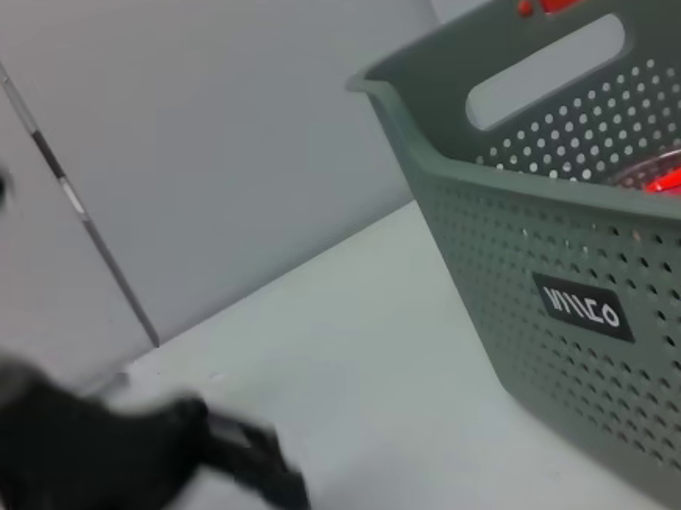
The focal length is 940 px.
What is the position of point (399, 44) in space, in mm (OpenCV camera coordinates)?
(56, -201, 902)

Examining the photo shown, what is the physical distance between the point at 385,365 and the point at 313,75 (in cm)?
35.3

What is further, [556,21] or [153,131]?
[153,131]

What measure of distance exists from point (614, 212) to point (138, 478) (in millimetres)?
229

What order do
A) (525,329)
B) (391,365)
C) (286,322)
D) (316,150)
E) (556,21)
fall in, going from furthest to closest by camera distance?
(316,150)
(286,322)
(391,365)
(556,21)
(525,329)

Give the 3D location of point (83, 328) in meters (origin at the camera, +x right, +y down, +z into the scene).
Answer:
(-0.232, 0.067, 0.868)

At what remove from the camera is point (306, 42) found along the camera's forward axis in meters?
0.871

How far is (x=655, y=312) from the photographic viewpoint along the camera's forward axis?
31.4 centimetres

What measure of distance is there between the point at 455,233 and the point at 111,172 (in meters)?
0.476

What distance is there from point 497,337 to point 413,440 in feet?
0.315

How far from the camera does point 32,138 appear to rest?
0.814 metres

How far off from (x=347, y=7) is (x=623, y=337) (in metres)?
0.602

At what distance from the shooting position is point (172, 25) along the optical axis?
829 mm

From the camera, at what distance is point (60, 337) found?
0.864 metres

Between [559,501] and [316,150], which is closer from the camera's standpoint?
[559,501]

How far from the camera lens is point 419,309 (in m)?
0.687

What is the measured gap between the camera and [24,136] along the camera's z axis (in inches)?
31.96

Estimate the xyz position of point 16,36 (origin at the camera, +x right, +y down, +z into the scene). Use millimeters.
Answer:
(-265, -180, 791)

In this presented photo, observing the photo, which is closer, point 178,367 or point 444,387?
point 444,387

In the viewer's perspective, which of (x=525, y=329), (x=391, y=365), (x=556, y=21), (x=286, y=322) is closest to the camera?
(x=525, y=329)

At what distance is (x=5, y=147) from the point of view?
809 mm

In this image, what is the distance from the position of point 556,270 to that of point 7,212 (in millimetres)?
592

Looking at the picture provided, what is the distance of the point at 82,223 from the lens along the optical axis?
2.774ft
